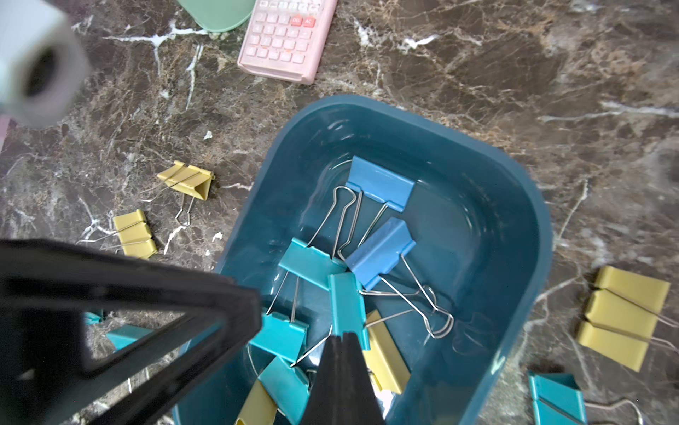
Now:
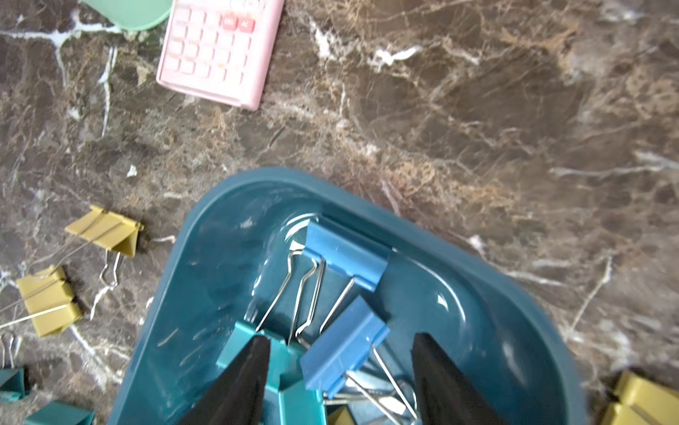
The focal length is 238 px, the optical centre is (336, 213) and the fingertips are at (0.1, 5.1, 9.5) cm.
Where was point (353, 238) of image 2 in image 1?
[387, 168]
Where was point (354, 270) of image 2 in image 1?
[387, 194]
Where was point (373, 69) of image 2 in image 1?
[401, 52]
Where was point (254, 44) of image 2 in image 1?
[314, 35]
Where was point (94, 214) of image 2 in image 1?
[177, 166]
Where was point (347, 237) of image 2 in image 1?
[382, 167]
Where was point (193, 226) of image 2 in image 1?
[279, 142]
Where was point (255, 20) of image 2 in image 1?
[315, 19]
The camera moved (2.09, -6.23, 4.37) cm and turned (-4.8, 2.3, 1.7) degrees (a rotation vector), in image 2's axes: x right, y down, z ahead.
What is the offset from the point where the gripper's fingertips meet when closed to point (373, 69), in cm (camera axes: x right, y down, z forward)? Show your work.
Same point in image 1: (401, 52)
Lens distortion: small, but non-square pixels can throw off triangulation
Estimated depth ≈ 15.4 cm
Right of the camera ≈ 2.4 cm
Down from the camera ≈ -8.7 cm
Offset = (right, down, depth) - fingertips = (2.4, -8.7, 15.4) - (0.1, 5.1, 9.5) = (2.3, -13.8, 5.9) cm
Would the fingertips close on that exact spot? no
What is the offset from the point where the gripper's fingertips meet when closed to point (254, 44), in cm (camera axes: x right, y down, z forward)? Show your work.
Same point in image 1: (314, 35)
Lens distortion: small
Without the rotation = (314, 35) rotated by (4.8, -2.3, -1.7) degrees = (296, 2)
Shift in x = 296 - 254 = 42 px
Pixels from centre = 296 - 336 = -40 px
Depth = (focal length × move right - pixels from centre × move ahead) / shift = (238 × 2.09 - (-40) × 4.37) / 42 = (497.42 - (-174.8)) / 42 = 672.22 / 42 = 16.0 cm
Right of the camera ≈ -5.5 cm
Down from the camera ≈ -10.6 cm
Offset = (right, down, depth) - fingertips = (-5.5, -10.6, 16.0) - (0.1, 5.1, 9.5) = (-5.6, -15.7, 6.5) cm
Would the fingertips close on that exact spot? no
